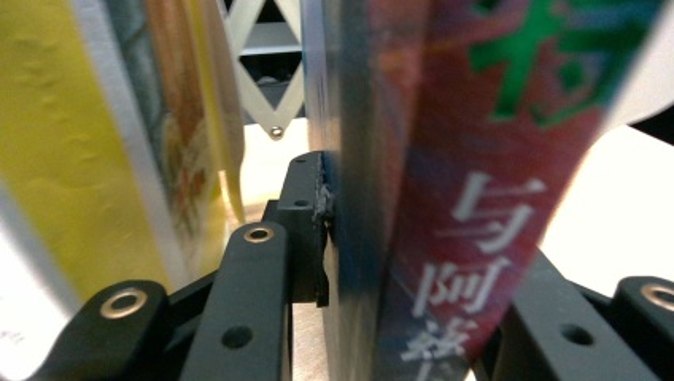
> What depth would a depth sensor at the camera report for the spot at <298, 140>? A rough figure will do.
324 millimetres
> What depth would a depth sensor at the camera report for the spot at <290, 143>? A rough figure will do.
321 millimetres
> What depth would a depth sensor at the camera report for the spot at <261, 211>? A rough figure will do.
244 millimetres
